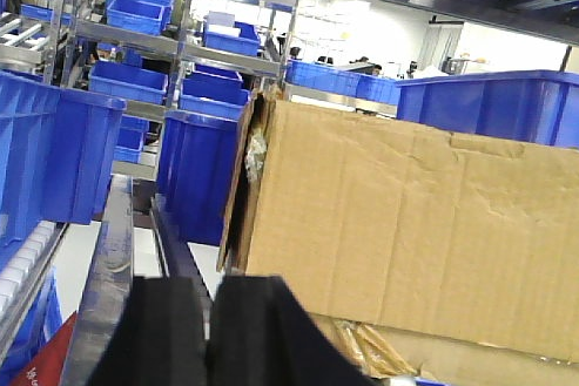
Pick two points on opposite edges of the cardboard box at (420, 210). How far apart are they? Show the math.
Physical size ≈ 17.3 cm
Endpoints: (396, 358), (434, 130)
Size in pixels = √((434 - 396)² + (358 - 130)²) = 231 px
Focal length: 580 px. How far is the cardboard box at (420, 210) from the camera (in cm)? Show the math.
Distance from the camera = focal length × physical size / size in pixels = 580 × 17.3 / 231 = 43.4 cm
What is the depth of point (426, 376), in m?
0.44
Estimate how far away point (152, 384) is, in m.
0.08
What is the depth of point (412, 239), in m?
0.43
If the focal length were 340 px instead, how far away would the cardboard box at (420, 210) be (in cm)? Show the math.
Distance from the camera = focal length × physical size / size in pixels = 340 × 17.3 / 231 = 25.5 cm
